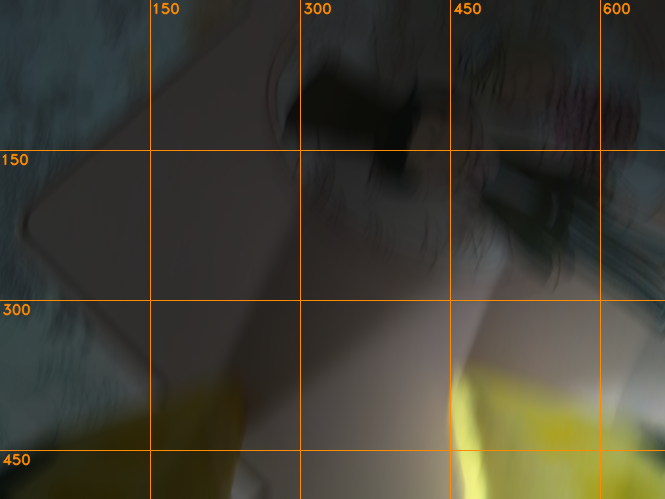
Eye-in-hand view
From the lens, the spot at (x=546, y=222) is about 10cm away.
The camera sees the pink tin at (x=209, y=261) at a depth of 11cm.
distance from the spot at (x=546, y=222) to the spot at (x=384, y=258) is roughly 4cm
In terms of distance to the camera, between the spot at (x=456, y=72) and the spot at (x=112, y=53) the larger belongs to the spot at (x=112, y=53).
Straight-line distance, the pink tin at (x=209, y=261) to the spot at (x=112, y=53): 20cm.
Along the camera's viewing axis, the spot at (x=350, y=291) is 10cm out.
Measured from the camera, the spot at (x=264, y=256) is 11cm away.
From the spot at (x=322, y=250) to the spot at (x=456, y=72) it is 7cm.
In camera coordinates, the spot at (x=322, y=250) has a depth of 11cm.
